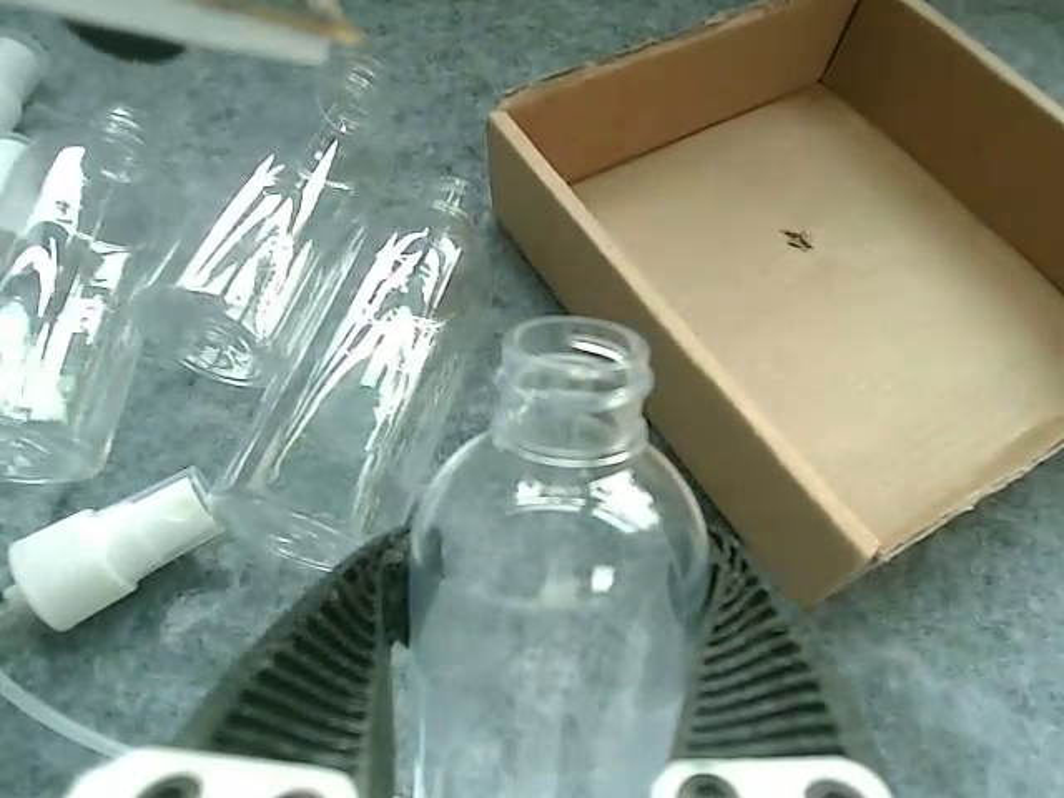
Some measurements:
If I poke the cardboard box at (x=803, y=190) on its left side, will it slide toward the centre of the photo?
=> No.
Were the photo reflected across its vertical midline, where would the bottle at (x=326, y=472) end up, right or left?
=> Right.
